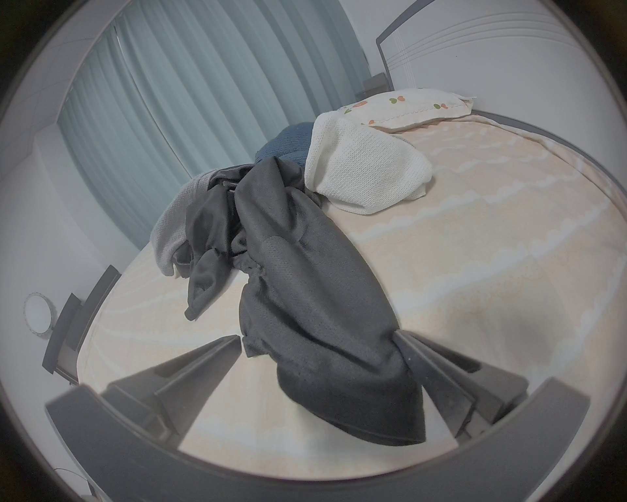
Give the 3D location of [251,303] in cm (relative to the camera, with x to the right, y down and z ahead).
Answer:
(-4.4, 3.8, 11.5)

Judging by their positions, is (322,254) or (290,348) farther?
(322,254)

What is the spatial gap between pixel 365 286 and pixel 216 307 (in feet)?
0.54

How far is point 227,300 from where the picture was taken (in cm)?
17.1

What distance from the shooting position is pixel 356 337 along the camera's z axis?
83 mm

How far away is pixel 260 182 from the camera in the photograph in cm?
16.9

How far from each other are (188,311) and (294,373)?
0.533 ft

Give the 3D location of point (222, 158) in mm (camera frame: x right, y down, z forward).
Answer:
(-757, -775, 1203)

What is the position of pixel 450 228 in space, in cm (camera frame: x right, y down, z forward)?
(11.7, -1.9, 11.9)

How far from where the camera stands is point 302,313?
0.324ft

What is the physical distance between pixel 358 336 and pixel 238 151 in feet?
5.01

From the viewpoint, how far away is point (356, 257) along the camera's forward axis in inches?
4.62

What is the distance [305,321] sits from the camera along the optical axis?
9.7cm

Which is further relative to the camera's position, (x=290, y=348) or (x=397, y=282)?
(x=397, y=282)

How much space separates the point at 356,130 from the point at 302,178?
0.271 ft

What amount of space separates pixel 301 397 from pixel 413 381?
6.0cm

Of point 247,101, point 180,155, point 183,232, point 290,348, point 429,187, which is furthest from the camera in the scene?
point 180,155

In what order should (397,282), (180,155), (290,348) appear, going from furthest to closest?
1. (180,155)
2. (397,282)
3. (290,348)

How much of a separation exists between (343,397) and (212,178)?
31.7cm

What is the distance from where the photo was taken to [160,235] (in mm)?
230

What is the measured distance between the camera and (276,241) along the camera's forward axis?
12.7cm

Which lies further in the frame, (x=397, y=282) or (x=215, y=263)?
(x=215, y=263)

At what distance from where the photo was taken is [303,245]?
0.13 metres
